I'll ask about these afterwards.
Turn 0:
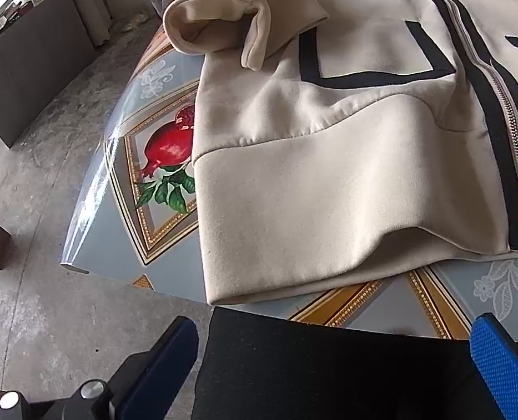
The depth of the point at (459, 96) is 203 mm.
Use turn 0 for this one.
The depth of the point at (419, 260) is 159 mm.
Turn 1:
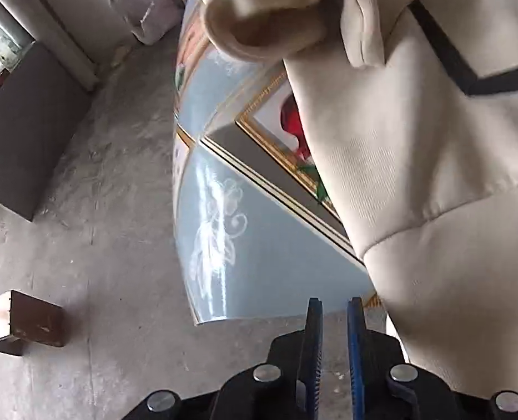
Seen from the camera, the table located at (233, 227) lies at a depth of 168 mm.
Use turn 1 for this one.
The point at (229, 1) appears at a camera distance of 147 mm.
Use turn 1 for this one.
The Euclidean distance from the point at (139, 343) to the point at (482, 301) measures 759 mm.
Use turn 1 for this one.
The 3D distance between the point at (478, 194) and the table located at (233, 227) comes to 113 mm.
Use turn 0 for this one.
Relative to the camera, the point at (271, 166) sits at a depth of 200 mm.
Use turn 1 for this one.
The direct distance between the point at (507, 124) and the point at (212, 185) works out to 154 mm.
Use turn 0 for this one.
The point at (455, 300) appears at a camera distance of 157 mm.
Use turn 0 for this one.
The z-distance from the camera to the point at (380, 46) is 252 mm.
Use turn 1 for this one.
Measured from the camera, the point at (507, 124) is 120 mm away.
